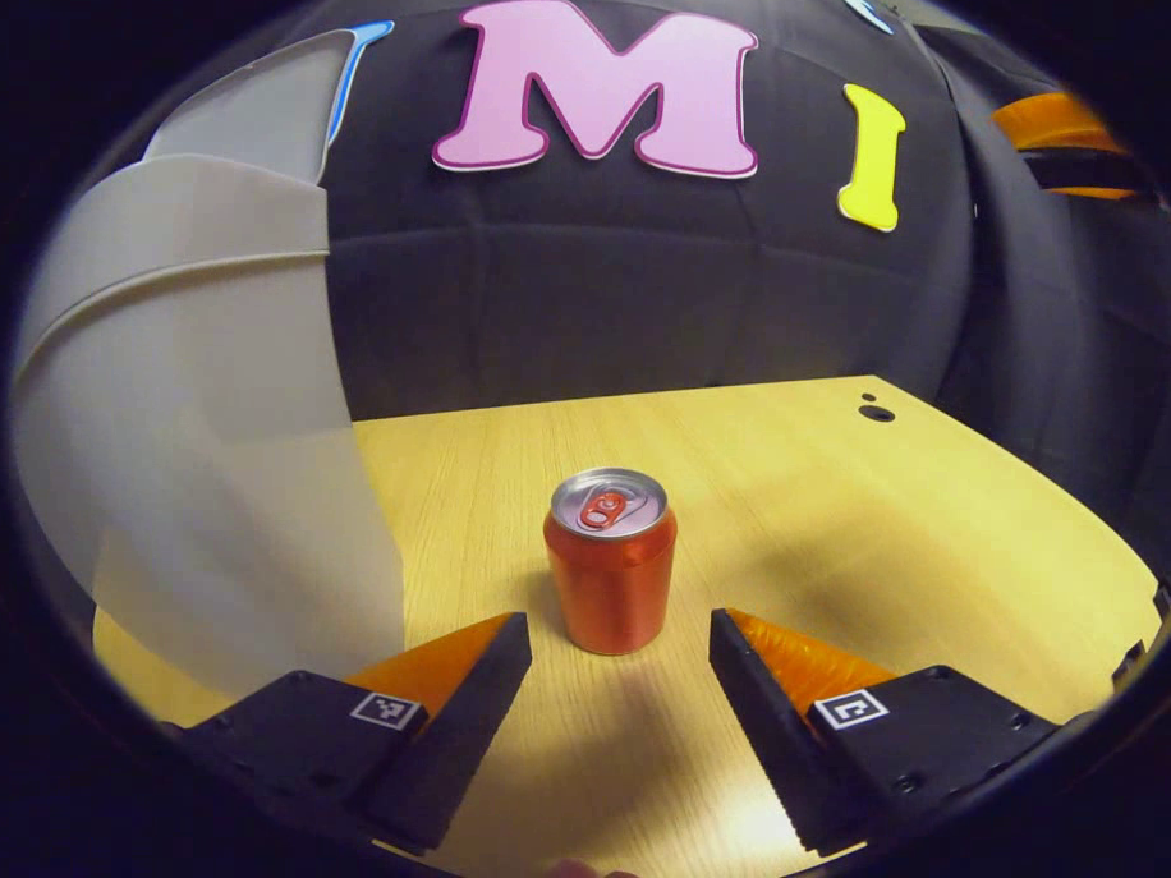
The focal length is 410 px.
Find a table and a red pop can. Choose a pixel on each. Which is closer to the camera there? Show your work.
Table: at (827, 495), depth ≈ 36.0 cm
Red pop can: at (610, 559), depth ≈ 17.3 cm
Comparison: 17.3 < 36.0
Answer: red pop can
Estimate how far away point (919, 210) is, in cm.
45.1
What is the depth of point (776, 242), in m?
0.444
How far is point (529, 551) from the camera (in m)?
0.298
